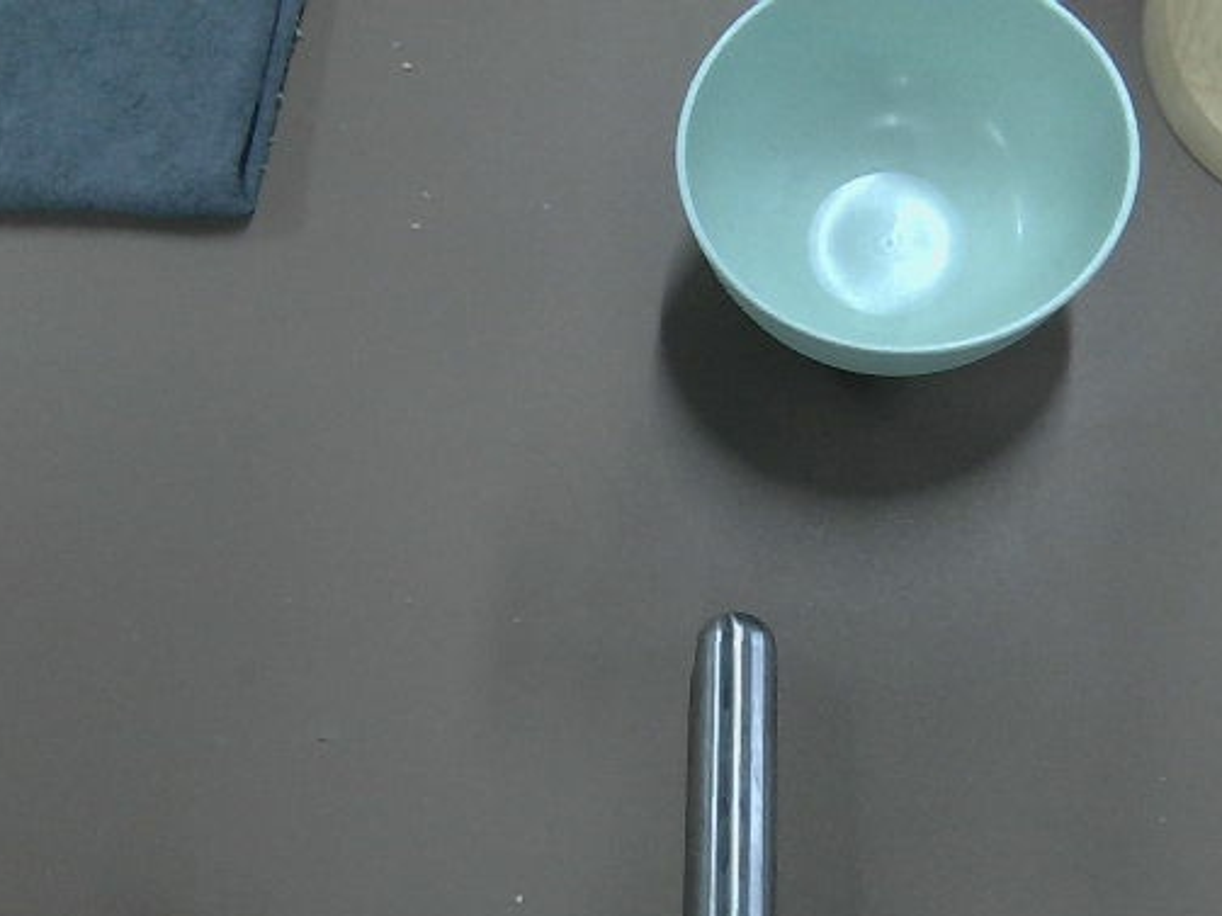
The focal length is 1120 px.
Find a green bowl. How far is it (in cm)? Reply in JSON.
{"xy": [907, 171], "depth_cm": 37.9}
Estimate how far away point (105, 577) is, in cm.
37.3
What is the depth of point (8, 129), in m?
0.406
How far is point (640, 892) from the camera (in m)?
0.335
